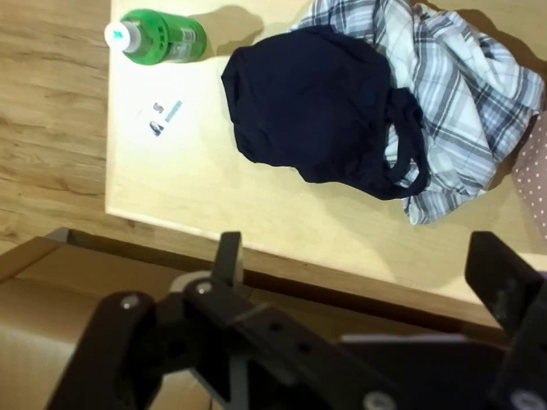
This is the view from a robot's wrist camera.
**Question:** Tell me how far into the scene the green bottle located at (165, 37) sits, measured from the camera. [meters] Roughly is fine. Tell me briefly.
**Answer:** Depth: 0.52 meters.

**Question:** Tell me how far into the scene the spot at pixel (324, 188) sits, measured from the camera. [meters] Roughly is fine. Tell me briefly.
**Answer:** Depth: 0.69 meters.

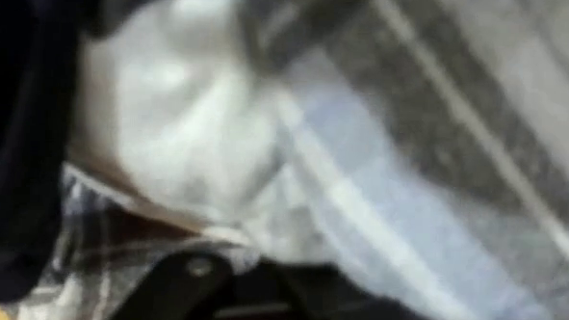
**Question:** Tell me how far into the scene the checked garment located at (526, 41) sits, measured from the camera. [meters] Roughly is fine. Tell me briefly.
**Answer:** Depth: 0.09 meters.

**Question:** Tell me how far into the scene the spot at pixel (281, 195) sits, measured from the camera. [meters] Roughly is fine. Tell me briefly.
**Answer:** Depth: 0.12 meters.

